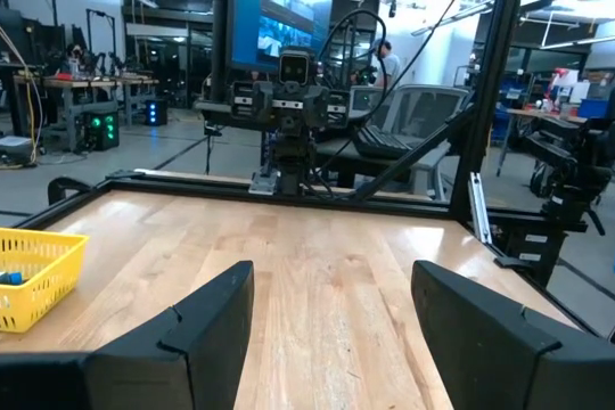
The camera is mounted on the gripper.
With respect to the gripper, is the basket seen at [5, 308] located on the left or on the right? Left.
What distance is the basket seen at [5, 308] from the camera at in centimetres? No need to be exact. Approx. 32 cm.
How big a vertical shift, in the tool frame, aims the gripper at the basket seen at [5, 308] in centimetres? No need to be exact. 14 cm down.
